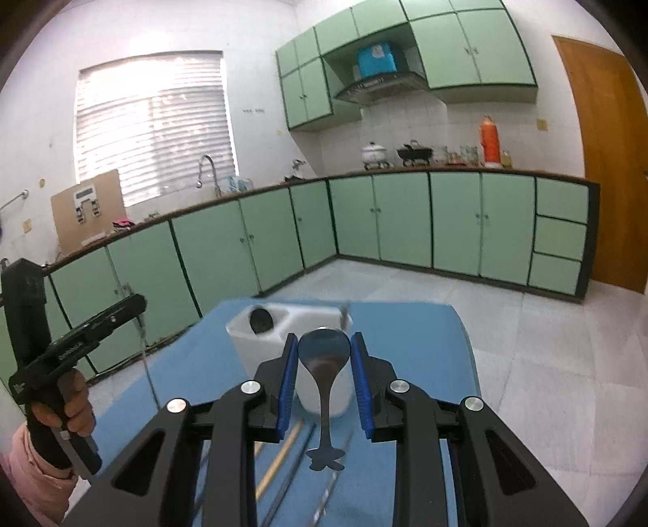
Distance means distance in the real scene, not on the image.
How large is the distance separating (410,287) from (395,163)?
1.255 meters

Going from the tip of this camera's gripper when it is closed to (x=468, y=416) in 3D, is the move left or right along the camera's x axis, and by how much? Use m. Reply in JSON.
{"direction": "right", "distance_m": 0.042}

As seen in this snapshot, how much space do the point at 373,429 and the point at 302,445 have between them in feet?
0.800

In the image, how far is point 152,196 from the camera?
1536mm

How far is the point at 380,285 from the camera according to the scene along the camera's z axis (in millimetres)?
1735

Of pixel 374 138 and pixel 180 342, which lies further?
pixel 374 138

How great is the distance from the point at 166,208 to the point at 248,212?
2.438ft

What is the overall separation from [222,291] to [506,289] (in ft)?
6.343

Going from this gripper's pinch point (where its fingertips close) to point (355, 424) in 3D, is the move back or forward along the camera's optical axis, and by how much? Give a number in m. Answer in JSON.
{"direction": "forward", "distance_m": 0.139}

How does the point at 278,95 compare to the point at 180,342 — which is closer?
the point at 180,342

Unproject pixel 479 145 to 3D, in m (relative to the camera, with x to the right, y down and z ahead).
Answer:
(1.258, -1.051, 1.514)

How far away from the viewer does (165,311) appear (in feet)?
4.353

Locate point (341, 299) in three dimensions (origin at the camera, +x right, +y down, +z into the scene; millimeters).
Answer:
(115, 157, 1642)

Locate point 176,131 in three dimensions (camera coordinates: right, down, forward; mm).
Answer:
(-1220, -1197, 1532)

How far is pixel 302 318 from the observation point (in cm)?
30.2

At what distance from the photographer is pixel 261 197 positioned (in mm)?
1669

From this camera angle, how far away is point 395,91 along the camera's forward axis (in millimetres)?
1646

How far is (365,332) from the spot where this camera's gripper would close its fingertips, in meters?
0.332

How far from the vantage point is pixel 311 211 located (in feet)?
6.739

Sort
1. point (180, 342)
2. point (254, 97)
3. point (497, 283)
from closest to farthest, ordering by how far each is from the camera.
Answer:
point (180, 342) < point (497, 283) < point (254, 97)

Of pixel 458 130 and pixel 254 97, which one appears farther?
pixel 254 97

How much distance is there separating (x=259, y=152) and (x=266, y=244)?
1050mm

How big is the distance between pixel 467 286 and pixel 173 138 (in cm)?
252.2

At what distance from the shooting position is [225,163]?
1929mm

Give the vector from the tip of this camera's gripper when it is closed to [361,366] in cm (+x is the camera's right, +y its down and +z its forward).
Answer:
(1.4, -0.1, -3.6)

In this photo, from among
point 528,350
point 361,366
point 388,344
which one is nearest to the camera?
point 361,366

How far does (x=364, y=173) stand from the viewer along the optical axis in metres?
1.817
